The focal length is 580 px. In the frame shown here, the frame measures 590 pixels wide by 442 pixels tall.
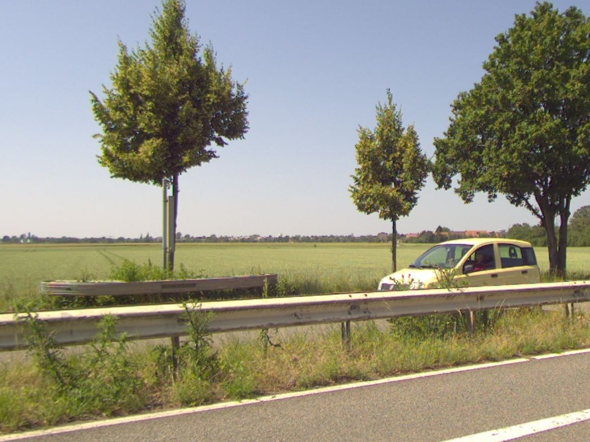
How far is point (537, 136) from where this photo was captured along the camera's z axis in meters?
27.0

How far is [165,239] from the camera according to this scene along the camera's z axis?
15.8 m

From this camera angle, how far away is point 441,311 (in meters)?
7.98

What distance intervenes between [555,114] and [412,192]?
7.43 metres

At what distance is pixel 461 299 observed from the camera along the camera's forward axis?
7.53 meters

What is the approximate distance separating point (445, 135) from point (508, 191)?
187 inches

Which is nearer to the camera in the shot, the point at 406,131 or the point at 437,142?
the point at 406,131

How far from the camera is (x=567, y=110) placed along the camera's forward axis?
27504 mm

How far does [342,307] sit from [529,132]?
21.9 metres

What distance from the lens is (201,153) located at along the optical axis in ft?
65.3

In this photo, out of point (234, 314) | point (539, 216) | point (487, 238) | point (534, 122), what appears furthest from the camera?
point (539, 216)

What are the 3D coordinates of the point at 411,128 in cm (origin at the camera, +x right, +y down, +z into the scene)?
(530, -404, 2595)

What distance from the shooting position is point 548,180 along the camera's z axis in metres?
28.2

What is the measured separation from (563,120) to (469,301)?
22.3 m

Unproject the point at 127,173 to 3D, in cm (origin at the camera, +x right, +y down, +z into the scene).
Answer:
(-593, -164, 2108)

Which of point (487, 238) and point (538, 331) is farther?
point (487, 238)

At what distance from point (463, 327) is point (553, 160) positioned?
23.9m

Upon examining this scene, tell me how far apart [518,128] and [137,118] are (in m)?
16.9

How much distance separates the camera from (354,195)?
25855mm

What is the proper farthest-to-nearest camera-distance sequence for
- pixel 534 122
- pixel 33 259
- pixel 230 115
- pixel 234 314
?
pixel 534 122, pixel 230 115, pixel 33 259, pixel 234 314

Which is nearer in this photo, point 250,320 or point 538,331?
point 250,320

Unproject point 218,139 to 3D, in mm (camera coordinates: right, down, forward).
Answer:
(-2829, -2925, 21996)

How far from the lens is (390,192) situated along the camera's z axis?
23.8 metres
